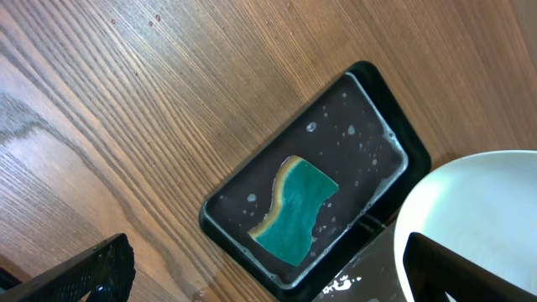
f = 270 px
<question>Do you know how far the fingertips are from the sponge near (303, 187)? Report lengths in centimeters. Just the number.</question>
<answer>25.1</answer>
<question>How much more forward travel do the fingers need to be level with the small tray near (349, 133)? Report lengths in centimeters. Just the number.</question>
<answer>25.8</answer>
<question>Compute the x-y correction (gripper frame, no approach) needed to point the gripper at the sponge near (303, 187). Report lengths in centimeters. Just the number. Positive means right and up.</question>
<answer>(4.3, -11.9)</answer>
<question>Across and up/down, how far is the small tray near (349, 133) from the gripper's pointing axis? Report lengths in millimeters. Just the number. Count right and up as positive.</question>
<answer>(105, -63)</answer>
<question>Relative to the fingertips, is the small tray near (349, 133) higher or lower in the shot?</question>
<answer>higher</answer>
